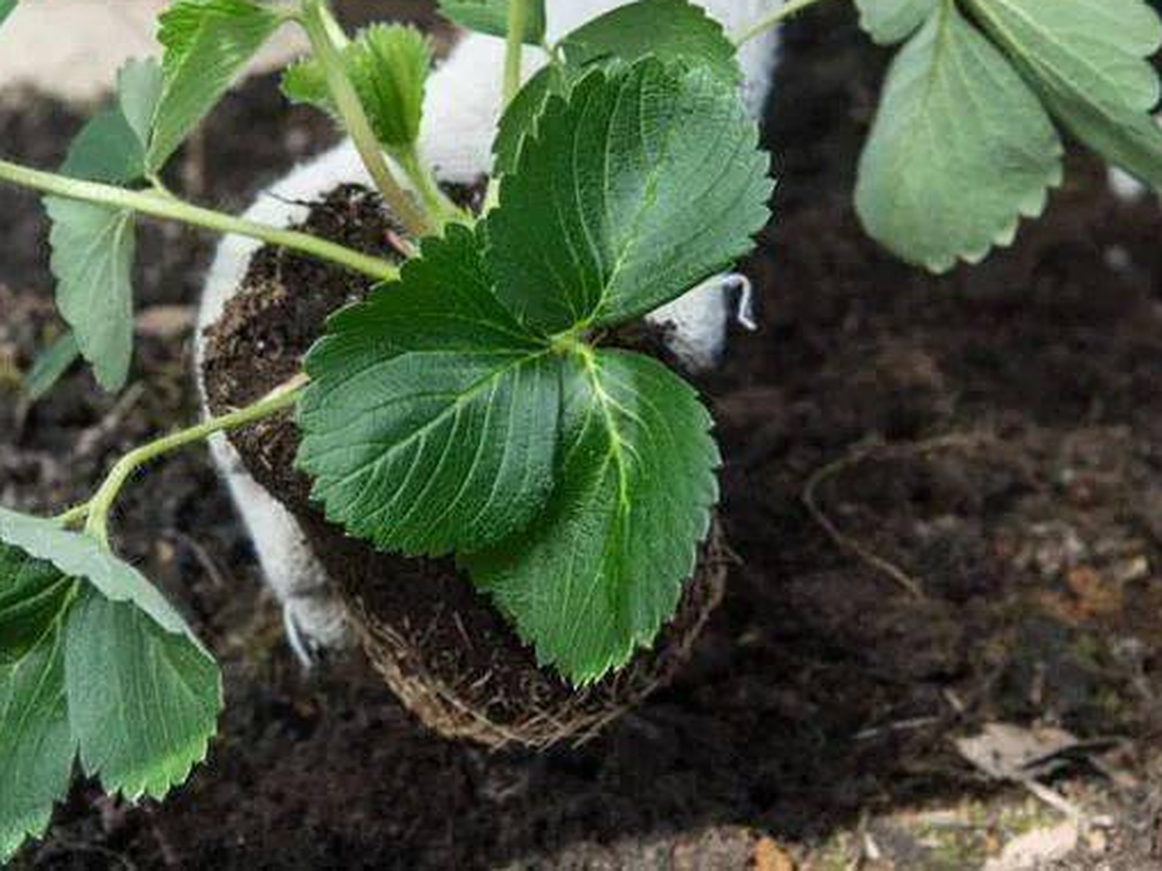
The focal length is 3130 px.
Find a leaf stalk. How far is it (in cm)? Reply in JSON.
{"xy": [170, 209], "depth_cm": 60.1}
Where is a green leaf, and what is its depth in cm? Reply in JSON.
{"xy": [40, 545], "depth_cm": 55.2}
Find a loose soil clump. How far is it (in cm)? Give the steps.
Pixel: (399, 588)
Opposite edges: (239, 286), (563, 739)
Size in the image = sqrt((563 - 239)^2 + (739 - 286)^2) = 557 px
Physical size ≈ 11.4 cm
Depth = focal length * physical size / size in the image = 3130 * 11.4 / 557 = 64.1 cm
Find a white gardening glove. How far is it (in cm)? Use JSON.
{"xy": [465, 154], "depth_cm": 69.2}
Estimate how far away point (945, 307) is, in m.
0.854
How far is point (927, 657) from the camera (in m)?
0.716
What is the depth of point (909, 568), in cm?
74.4
